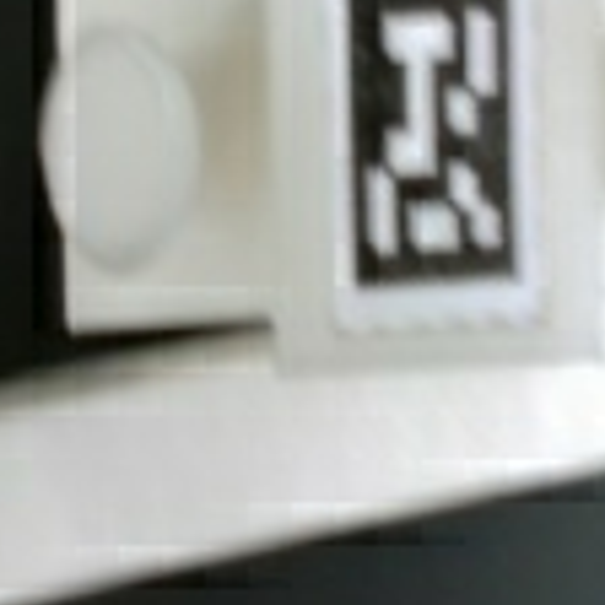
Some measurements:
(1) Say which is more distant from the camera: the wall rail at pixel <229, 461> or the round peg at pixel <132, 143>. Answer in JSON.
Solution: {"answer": "wall rail"}
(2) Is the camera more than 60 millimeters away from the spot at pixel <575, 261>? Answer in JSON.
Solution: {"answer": true}
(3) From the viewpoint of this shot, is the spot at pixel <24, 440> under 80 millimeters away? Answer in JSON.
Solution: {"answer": false}
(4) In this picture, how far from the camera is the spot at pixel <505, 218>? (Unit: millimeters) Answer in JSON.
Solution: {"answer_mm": 102}
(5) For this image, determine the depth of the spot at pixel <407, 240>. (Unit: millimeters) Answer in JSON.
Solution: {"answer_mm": 102}
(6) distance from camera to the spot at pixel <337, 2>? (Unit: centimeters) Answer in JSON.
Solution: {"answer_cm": 10}
